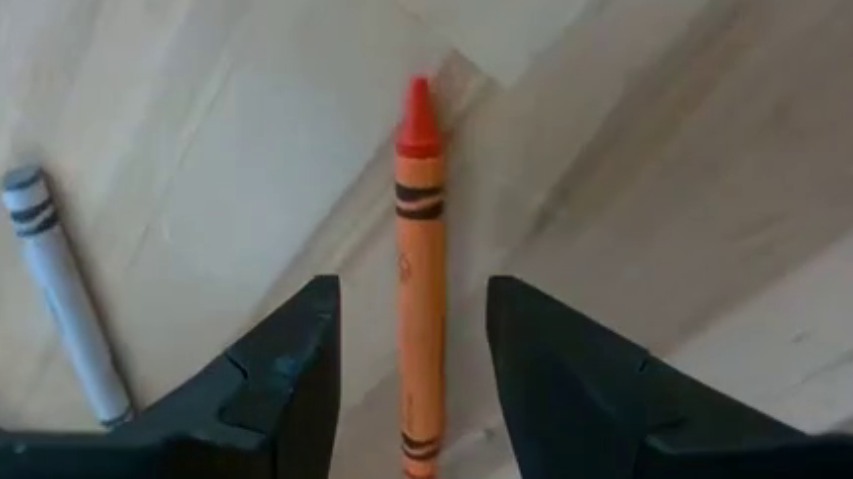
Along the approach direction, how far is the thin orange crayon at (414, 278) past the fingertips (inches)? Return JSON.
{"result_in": 0.3}
